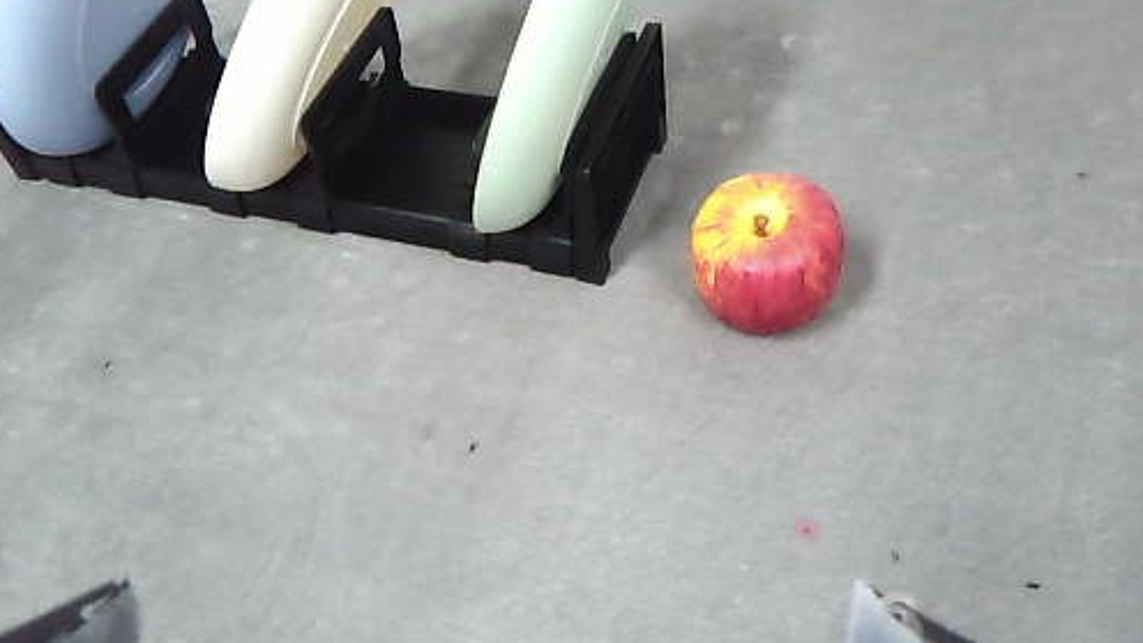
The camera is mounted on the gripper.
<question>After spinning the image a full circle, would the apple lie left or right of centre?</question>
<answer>right</answer>
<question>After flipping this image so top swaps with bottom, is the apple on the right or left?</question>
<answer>right</answer>
